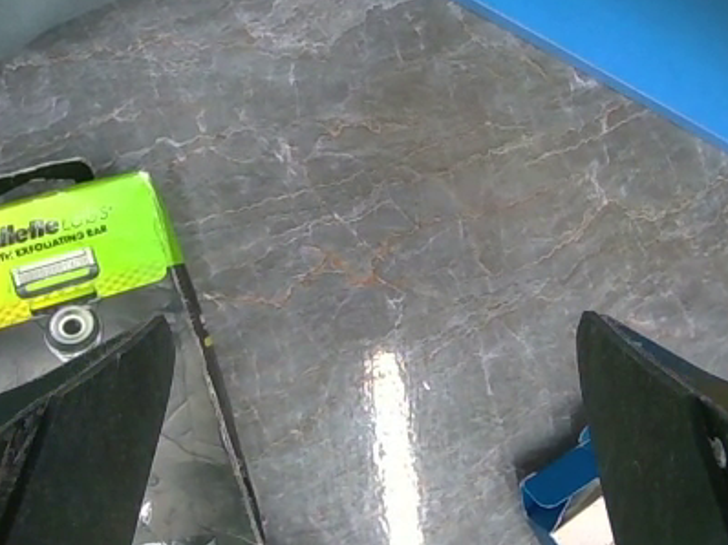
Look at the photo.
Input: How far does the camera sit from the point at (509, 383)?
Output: Roughly 408 mm.
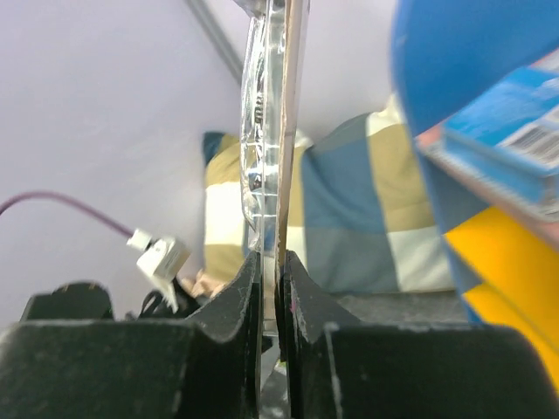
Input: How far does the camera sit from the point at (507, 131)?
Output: Roughly 202 mm.
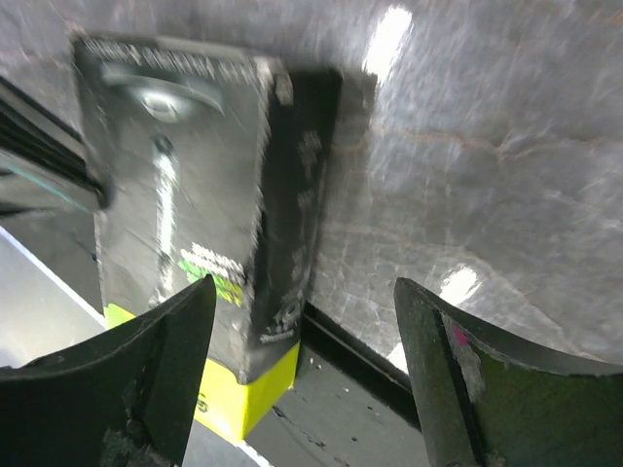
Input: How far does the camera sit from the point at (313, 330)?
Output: Roughly 217 mm.
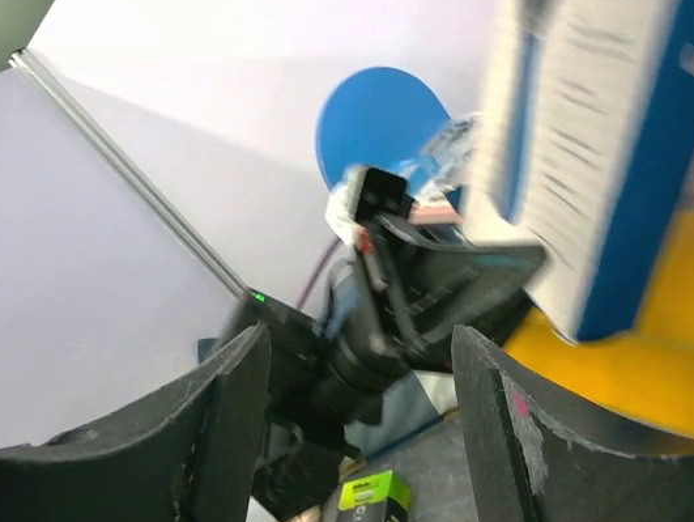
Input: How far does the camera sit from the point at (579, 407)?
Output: Roughly 85 mm.
